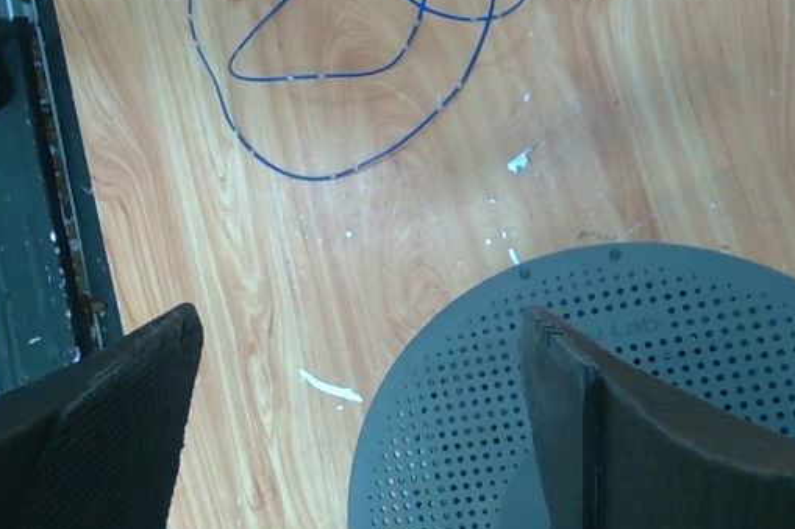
- the black perforated spool depth from viewpoint: 0.213 metres
- lateral gap to the black perforated spool: 0.106 metres right
